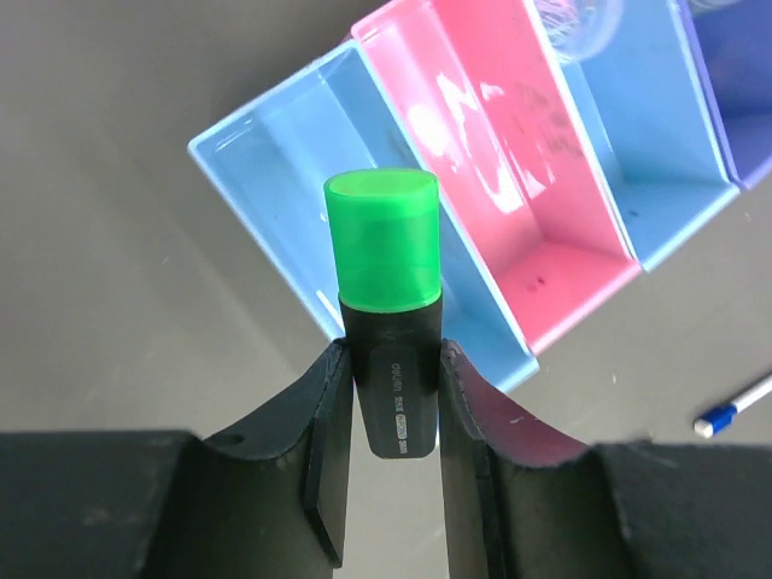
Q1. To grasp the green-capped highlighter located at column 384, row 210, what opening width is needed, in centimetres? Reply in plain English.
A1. The green-capped highlighter located at column 384, row 210 is roughly 2.7 centimetres across.

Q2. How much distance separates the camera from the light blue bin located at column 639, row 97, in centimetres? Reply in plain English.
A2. The camera is separated from the light blue bin located at column 639, row 97 by 26.7 centimetres.

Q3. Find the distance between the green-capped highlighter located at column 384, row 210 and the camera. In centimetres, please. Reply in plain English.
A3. In camera coordinates, the green-capped highlighter located at column 384, row 210 has a depth of 10.5 centimetres.

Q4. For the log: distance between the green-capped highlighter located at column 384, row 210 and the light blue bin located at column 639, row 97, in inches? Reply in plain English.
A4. The 3D distance between the green-capped highlighter located at column 384, row 210 and the light blue bin located at column 639, row 97 comes to 9.3 inches.

